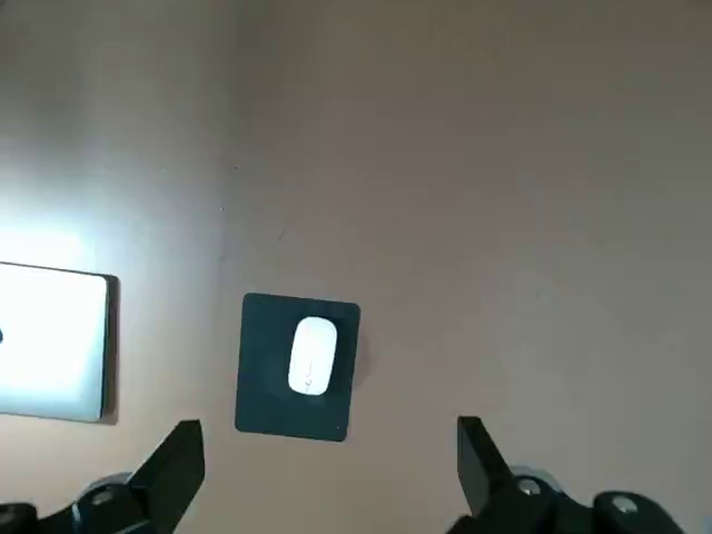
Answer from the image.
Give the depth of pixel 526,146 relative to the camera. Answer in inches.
22.4 inches from the camera.
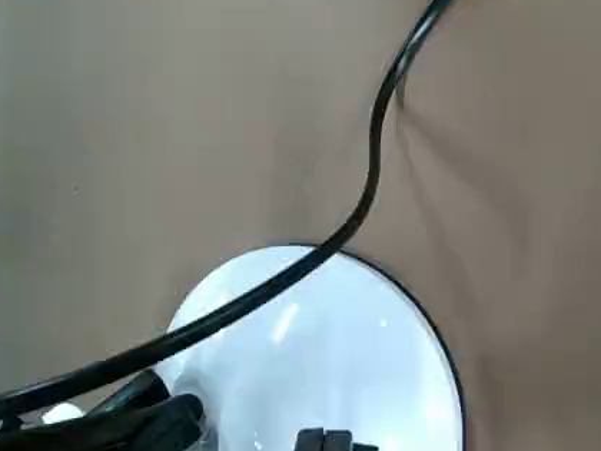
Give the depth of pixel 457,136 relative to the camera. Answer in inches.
8.0 inches from the camera.
